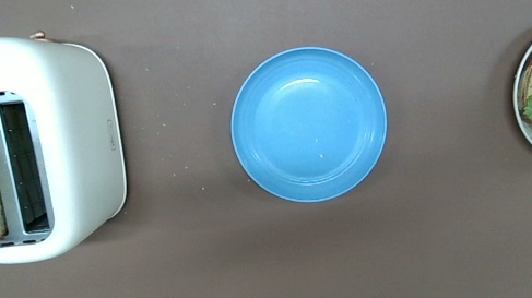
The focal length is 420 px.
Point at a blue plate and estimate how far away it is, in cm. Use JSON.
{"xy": [310, 114], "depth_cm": 55.4}
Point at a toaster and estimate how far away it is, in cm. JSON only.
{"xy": [40, 94], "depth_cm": 39.3}
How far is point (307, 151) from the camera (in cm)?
56.3
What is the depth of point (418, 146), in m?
0.572
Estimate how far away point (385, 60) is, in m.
0.551
